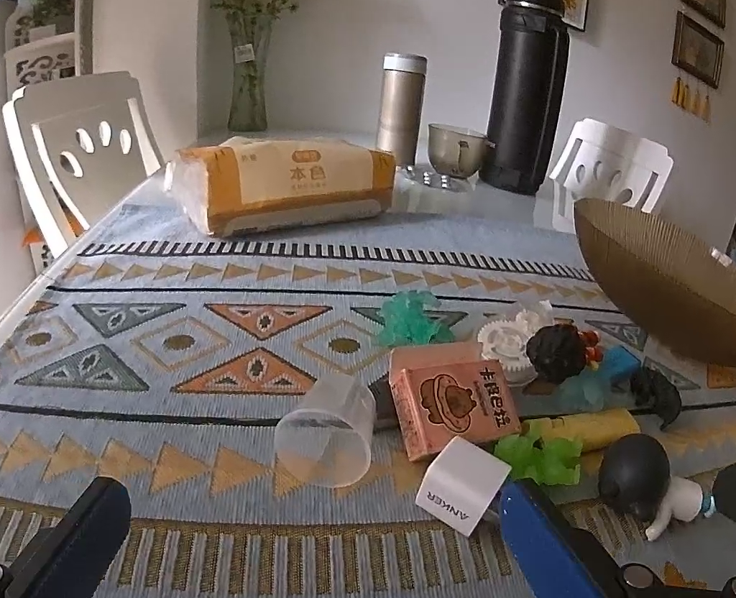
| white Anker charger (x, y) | (461, 485) |
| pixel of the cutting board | No cutting board visible |
